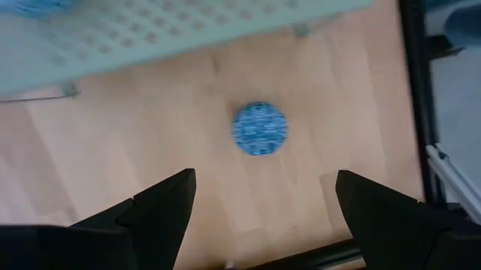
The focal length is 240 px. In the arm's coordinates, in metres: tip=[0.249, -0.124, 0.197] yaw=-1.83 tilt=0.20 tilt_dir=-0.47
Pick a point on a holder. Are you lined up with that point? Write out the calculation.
Holder: pixel (258, 128)
Going straight down, the gripper lands at: (245, 131)
Offset right in the image ≈ 0.014 m
Offset up in the image ≈ 0.004 m
Image right, in the arm's axes = (cos(yaw), sin(yaw)) = (cos(-1.83), sin(-1.83)) = (-0.256, -0.967)
Image up, in the arm's axes = (-sin(yaw), cos(yaw)) = (0.967, -0.256)
Move = offset right × image right + offset up × image up = 0.014 × (-0.256, -0.967) + 0.004 × (0.967, -0.256) = (0.000, -0.015) m
Target = tip + move = (0.249, -0.124) + (0.000, -0.015) = (0.249, -0.139) m
Length of the move = √(0.000² + (-0.015)²) = 0.015 m
Lined up (within 0.02 m)? 0.015 < 0.02, so yes
